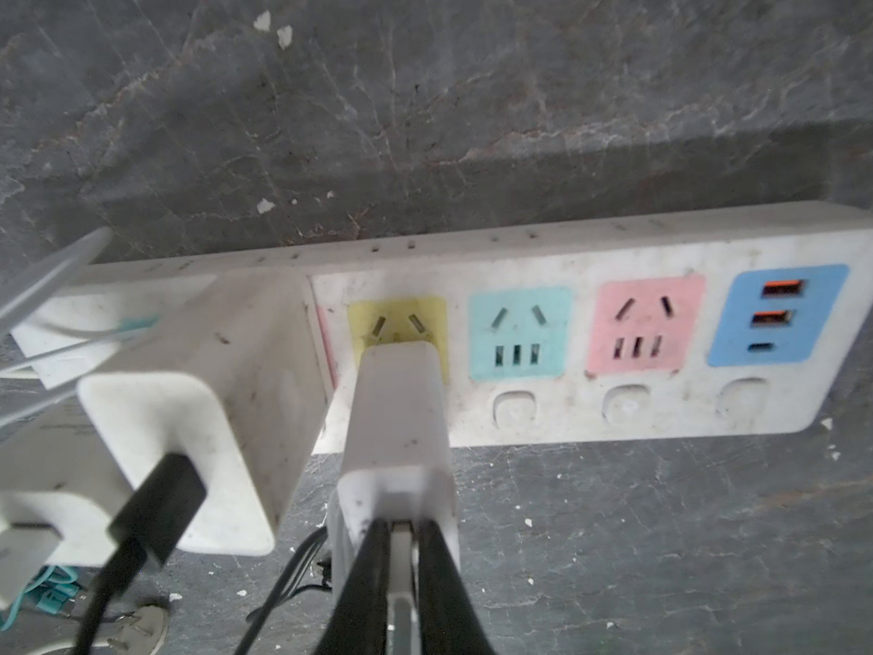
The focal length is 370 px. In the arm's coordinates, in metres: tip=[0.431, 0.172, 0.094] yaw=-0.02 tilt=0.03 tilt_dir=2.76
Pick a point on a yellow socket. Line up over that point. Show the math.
Yellow socket: at (432, 317)
Going straight down, the gripper lands at: (409, 537)
Gap right in the picture ≈ 0.006 m
Gap up in the picture ≈ 0.036 m
Picture right, in the arm's axes = (cos(yaw), sin(yaw)) = (cos(-0.02), sin(-0.02)) = (1.000, -0.020)
Picture up, in the arm's axes = (-sin(yaw), cos(yaw)) = (0.020, 1.000)
Move = gap right · picture right + gap up · picture up = 0.006 · (1.000, -0.020) + 0.036 · (0.020, 1.000) = (0.007, 0.036) m
New position = tip + move = (0.431, 0.172) + (0.007, 0.036) = (0.438, 0.208) m
Distance to move = √(0.007² + 0.036²) = 0.037 m
Lined up before moving (within 0.02 m)? 0.037 ≥ 0.02, so no
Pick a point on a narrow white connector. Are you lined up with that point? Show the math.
Narrow white connector: at (397, 572)
Going straight down, the gripper lands at: (409, 537)
Gap right in the picture ≈ -0.002 m
Gap up in the picture ≈ 0.010 m (measured in the arm's xy plane; from this camera angle, the point appears below the landing spot)
Picture right, in the arm's axes = (cos(yaw), sin(yaw)) = (cos(-0.02), sin(-0.02)) = (1.000, -0.020)
Picture up, in the arm's axes = (-sin(yaw), cos(yaw)) = (0.020, 1.000)
Move = gap right · picture right + gap up · picture up = -0.002 · (1.000, -0.020) + 0.010 · (0.020, 1.000) = (-0.002, 0.010) m
New position = tip + move = (0.431, 0.172) + (-0.002, 0.010) = (0.429, 0.182) m
Distance to move = √((-0.002)² + 0.010²) = 0.010 m
Lined up (within 0.02 m)? 0.010 < 0.02, so yes
